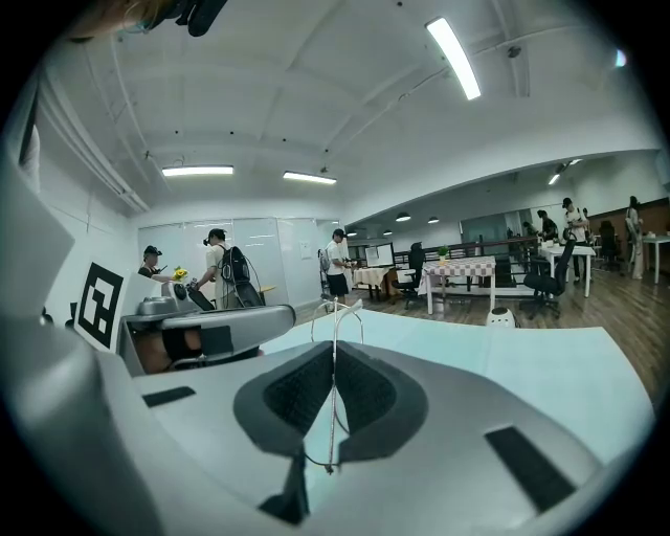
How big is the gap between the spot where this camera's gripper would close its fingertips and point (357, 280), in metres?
3.31

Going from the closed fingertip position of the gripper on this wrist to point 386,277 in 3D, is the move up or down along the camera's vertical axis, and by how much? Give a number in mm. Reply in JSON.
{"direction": "down", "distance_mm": 201}

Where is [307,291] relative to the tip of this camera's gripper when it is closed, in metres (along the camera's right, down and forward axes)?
(-0.741, 0.633, 4.083)

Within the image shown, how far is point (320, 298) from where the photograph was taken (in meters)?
4.41

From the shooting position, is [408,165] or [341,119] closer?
[341,119]

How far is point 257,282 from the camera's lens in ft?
11.17

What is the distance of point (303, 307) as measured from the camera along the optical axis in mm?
3990

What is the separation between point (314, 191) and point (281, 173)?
1093 mm

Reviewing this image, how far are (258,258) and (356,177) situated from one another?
347.4cm

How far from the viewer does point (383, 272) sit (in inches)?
114.47

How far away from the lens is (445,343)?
40.9 cm

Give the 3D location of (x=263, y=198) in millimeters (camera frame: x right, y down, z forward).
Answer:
(-1799, -1705, 3591)

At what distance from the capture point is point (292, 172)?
2679mm

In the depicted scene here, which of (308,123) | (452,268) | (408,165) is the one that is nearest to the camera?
(452,268)

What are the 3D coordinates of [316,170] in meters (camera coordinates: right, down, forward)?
(-0.499, -2.629, 3.913)

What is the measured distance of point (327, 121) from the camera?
2375 mm

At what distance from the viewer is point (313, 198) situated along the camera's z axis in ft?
14.38

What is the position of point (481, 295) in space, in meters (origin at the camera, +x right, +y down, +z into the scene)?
(2.571, 0.521, 2.170)

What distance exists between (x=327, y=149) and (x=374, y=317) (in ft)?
12.79

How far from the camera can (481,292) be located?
2.25m

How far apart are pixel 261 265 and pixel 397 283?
302.0 cm

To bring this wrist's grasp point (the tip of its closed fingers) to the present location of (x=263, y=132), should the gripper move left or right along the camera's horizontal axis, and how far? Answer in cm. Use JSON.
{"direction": "left", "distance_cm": 134.7}

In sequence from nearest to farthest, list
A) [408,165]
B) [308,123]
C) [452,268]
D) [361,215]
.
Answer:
[452,268]
[308,123]
[408,165]
[361,215]

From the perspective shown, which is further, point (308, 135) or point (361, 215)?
point (361, 215)

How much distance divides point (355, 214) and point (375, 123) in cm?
248.6

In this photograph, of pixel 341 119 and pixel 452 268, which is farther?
pixel 341 119

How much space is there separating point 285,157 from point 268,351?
372.3 centimetres
